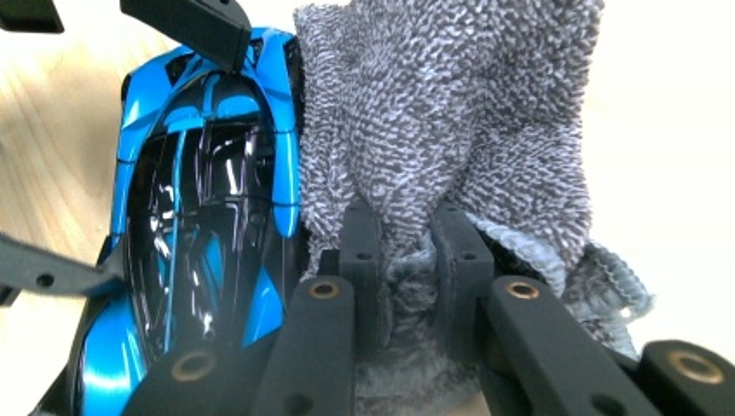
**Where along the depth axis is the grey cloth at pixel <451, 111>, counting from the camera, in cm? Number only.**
7.8

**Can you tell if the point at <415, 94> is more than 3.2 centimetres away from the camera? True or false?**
true

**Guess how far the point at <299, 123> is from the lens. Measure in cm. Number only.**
11.7

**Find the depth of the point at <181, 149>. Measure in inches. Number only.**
4.2

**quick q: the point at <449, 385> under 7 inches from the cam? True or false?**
true

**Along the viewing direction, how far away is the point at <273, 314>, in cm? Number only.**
9.1

